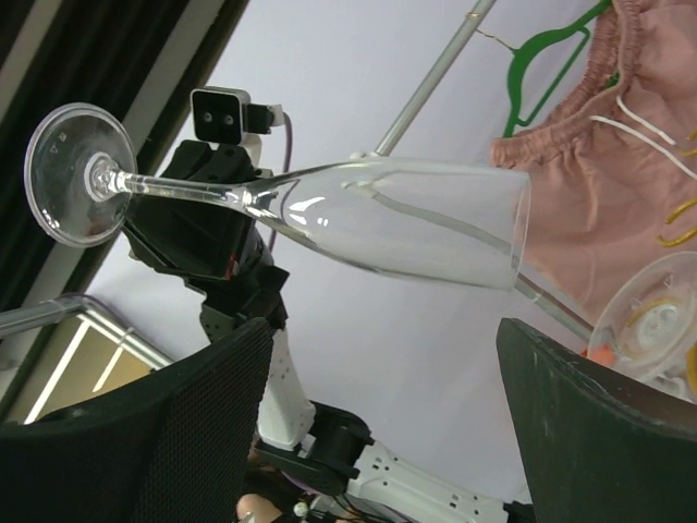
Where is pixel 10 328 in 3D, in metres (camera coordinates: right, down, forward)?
(-0.557, 0.111, 0.819)

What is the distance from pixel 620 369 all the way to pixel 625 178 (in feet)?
1.607

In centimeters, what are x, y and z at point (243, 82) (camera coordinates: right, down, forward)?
(-18.9, -32.6, 87.7)

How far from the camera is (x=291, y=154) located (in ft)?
2.805

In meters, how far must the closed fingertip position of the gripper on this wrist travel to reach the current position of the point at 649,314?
0.130

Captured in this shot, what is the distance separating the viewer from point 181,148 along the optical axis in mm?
361

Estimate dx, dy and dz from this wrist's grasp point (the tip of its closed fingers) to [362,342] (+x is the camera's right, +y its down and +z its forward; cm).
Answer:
(1.5, 13.2, 73.1)

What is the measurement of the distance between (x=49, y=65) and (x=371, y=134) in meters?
1.726

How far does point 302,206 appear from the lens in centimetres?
20.4

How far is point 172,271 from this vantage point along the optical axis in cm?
32.4

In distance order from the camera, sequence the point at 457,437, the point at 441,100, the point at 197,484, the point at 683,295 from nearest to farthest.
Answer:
the point at 197,484, the point at 683,295, the point at 441,100, the point at 457,437

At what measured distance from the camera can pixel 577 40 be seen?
601 mm

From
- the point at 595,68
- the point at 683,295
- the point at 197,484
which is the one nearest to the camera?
the point at 197,484

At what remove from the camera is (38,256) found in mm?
2563

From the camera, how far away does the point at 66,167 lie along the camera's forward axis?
0.233 meters

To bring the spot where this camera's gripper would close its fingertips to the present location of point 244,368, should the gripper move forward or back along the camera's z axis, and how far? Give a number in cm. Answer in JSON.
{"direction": "back", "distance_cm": 2.6}

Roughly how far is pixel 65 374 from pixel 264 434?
288.8 cm

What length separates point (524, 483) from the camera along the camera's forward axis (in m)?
0.854

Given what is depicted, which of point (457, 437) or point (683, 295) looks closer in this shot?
point (683, 295)

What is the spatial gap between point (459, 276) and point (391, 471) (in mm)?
473

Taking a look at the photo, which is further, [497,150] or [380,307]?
[380,307]

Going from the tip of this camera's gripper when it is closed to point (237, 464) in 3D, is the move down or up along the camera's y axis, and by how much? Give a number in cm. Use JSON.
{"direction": "down", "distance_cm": 3.0}

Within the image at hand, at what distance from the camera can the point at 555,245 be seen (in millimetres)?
578

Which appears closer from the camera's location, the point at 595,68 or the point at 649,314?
the point at 649,314

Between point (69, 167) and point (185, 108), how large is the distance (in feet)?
7.919

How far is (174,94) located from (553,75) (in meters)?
2.211

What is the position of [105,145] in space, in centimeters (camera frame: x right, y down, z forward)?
(-12.2, -5.8, 24.7)
